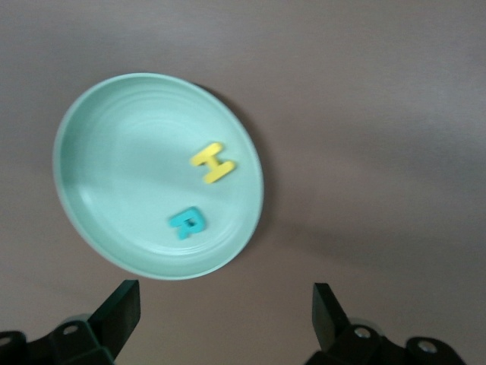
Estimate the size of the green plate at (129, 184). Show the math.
Real size: about 19.7 cm
Edge pixels: (79, 97), (236, 254)
Size in pixels = sqrt((236 - 79)^2 + (254 - 97)^2) = 222 px
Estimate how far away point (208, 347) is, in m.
0.361
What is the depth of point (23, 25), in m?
0.267
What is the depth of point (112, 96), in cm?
26.1
